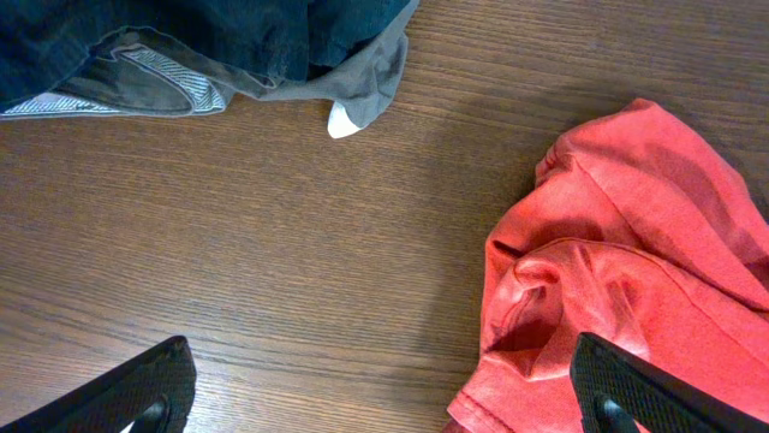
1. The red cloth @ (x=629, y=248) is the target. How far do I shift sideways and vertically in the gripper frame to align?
Right: 11.5 cm, down: 2.1 cm.
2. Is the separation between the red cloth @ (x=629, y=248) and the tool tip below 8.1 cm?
No.
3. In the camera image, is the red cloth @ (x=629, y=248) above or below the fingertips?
Above.
